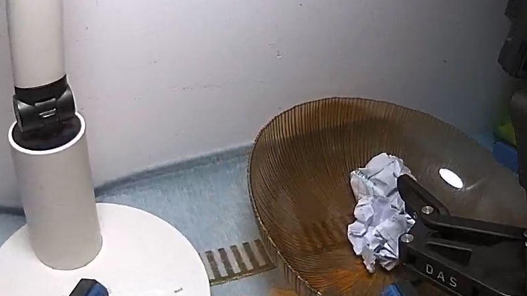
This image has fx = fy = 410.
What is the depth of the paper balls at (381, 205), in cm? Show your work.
Real size: about 9.6 cm
Edges: (378, 267), (384, 152)
Size in pixels = sqrt((384 - 378)^2 + (267 - 152)^2) = 115 px
Distance = focal length * real size / size in pixels = 410 * 9.6 / 115 = 34.2 cm
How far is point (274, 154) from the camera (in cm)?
33.9
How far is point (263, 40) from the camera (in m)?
0.309
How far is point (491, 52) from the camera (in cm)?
43.5
